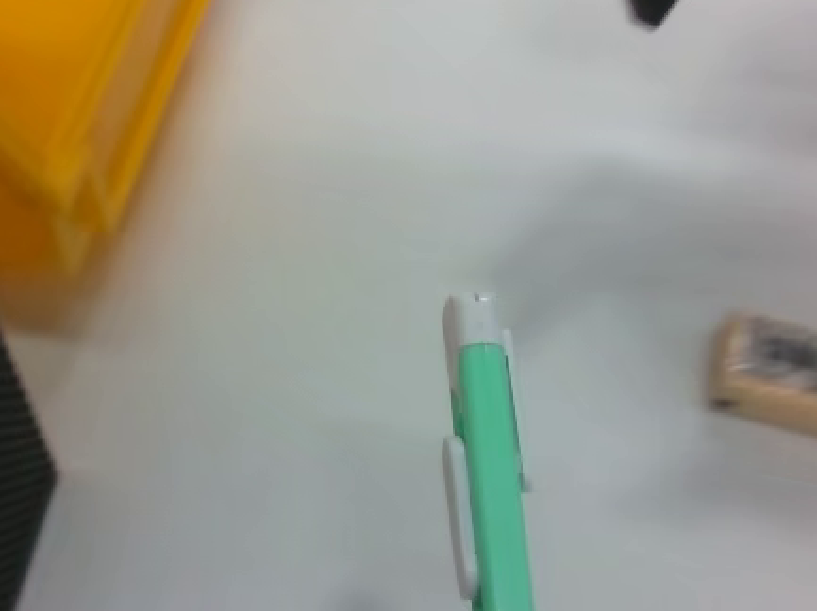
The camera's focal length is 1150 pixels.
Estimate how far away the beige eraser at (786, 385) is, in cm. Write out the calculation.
Actual span ≈ 2.4 cm
Endpoints: (776, 428), (801, 327)
Span in pixels = √((801 − 776)² + (428 − 327)²) = 104 px
Depth = focal length × actual span ÷ span in pixels = 1150 × 2.4 ÷ 104 = 26.5 cm
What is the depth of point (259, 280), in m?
0.294
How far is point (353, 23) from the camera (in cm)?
33.9
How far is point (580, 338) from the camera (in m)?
0.281
